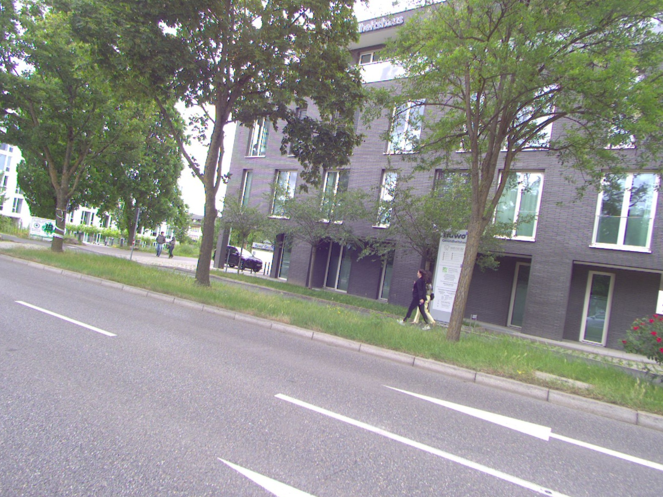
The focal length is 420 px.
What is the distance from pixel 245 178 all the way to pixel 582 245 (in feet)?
60.5

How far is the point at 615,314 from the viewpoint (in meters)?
15.6

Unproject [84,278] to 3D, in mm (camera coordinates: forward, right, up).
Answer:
(11736, -7034, -830)

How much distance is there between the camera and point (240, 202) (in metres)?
22.3

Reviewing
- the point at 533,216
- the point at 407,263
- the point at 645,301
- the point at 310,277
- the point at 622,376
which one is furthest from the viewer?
the point at 310,277

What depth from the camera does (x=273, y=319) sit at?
28.3 ft

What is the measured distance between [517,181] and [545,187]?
7552 millimetres

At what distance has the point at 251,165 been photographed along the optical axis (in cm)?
2550

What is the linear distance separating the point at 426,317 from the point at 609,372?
5.08m

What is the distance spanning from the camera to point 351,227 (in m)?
20.1

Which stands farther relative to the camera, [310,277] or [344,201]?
[310,277]

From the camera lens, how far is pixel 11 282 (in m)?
9.62

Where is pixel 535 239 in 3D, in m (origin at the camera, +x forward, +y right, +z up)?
(16.26, 7.86, 0.32)

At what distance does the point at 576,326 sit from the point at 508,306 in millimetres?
2517

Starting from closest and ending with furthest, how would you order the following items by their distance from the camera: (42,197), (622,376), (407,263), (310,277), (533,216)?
(622,376) < (533,216) < (407,263) < (310,277) < (42,197)

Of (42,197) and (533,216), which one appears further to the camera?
(42,197)

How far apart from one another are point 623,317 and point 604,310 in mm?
671

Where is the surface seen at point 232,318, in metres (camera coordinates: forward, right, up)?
(8.92, -2.13, -1.45)

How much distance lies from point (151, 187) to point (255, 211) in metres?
16.4

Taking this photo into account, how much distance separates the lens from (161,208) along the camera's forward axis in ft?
114

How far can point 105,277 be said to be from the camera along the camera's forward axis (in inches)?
461

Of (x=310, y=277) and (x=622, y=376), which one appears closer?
(x=622, y=376)

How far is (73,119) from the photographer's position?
54.9 feet
